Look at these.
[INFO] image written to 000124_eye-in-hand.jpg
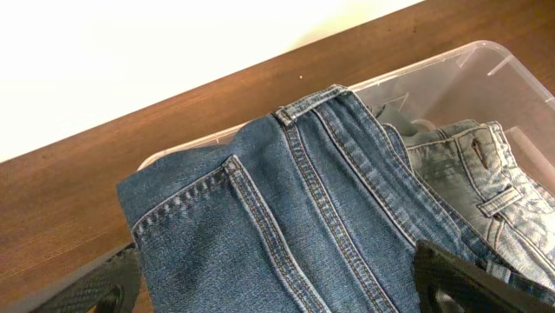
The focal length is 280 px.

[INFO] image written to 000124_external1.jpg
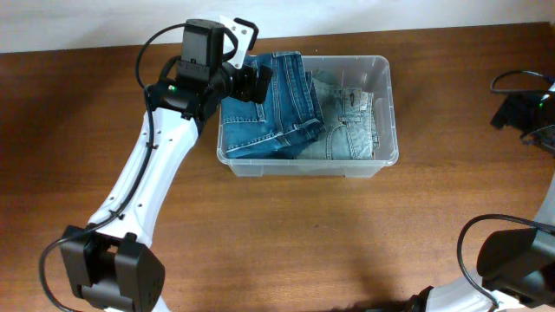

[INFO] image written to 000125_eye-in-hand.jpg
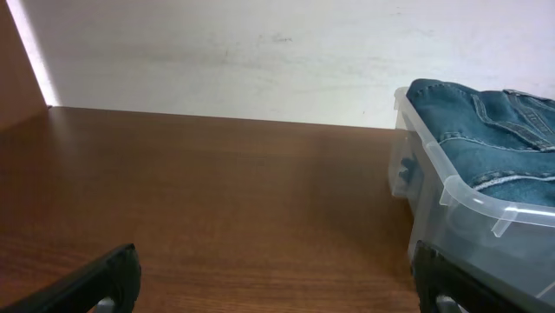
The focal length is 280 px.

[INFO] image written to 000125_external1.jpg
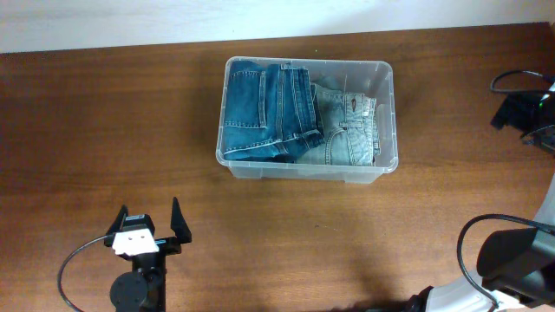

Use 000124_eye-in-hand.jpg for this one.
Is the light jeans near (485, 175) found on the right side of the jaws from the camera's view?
yes
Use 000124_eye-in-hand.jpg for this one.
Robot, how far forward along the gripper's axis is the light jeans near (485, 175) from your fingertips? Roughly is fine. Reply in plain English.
About 6 inches along the axis.
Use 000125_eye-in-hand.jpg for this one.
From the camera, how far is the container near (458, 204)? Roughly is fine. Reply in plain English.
Maybe 8 inches.
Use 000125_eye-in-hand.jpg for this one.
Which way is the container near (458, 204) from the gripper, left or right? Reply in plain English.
Hmm, right.
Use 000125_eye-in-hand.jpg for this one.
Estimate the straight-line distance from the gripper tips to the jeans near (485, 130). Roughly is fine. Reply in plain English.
Roughly 11 inches.
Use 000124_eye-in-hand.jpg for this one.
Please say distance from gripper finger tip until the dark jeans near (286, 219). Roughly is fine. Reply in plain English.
roughly 5 inches
